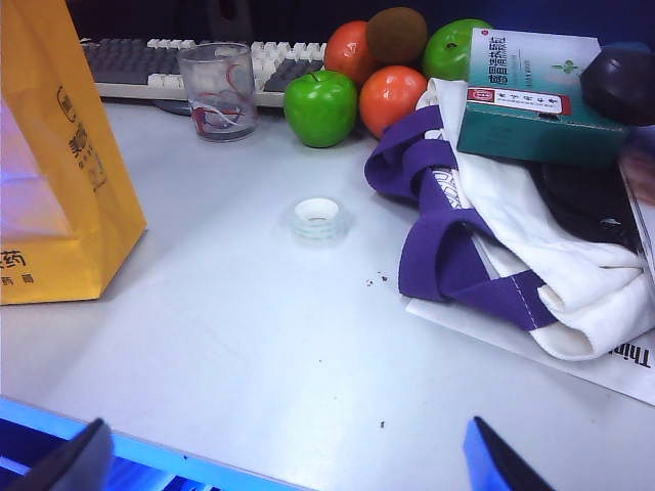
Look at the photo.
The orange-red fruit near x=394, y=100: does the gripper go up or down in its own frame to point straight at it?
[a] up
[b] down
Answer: [b] down
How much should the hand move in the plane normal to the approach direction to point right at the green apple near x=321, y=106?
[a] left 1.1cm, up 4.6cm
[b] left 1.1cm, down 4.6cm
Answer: [b] left 1.1cm, down 4.6cm
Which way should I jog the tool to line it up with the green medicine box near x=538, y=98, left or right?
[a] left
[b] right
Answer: [b] right
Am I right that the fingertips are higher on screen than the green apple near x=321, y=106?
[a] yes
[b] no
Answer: [b] no
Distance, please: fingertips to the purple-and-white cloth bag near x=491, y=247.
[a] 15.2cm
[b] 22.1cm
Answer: [b] 22.1cm
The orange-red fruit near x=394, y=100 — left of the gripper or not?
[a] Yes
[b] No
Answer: [b] No
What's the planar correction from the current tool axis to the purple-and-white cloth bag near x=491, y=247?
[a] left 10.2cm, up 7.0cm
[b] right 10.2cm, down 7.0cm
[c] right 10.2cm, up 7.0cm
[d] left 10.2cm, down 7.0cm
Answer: [b] right 10.2cm, down 7.0cm
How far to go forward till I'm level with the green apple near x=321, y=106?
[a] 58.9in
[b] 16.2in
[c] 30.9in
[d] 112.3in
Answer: [b] 16.2in
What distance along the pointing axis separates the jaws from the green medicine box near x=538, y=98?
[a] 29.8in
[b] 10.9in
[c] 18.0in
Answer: [b] 10.9in
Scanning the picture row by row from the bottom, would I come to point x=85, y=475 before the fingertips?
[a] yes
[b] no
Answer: [a] yes
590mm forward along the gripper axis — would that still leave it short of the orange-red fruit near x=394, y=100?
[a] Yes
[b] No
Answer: [b] No
